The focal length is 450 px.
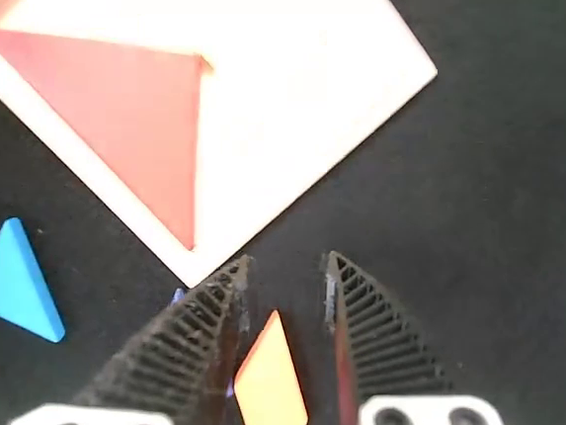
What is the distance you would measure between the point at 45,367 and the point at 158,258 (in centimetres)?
6.2

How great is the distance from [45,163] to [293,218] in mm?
92

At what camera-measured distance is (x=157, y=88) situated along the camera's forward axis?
15.9 cm

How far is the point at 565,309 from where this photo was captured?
196 millimetres

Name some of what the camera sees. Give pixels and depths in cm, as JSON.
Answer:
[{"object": "blue triangle", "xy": [19, 280], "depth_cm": 16.1}, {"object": "red triangle", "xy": [128, 101], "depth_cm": 15.9}]

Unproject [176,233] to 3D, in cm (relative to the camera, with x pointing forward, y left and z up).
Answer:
(16.7, 4.0, -0.8)

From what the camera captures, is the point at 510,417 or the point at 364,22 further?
the point at 510,417

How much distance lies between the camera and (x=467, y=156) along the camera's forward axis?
17.7cm

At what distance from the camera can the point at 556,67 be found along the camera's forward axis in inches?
6.79

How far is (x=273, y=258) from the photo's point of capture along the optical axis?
177mm

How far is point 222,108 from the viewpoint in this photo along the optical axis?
162mm

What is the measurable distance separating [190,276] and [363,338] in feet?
0.297

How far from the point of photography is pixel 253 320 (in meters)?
0.182

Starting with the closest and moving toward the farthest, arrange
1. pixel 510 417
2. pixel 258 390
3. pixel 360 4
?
pixel 360 4 < pixel 258 390 < pixel 510 417

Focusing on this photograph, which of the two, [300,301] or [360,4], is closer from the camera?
[360,4]

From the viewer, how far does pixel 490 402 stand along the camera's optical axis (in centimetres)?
20.2

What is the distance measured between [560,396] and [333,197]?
5.72 inches

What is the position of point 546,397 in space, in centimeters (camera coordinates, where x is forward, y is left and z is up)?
(20.5, -12.1, -8.5)
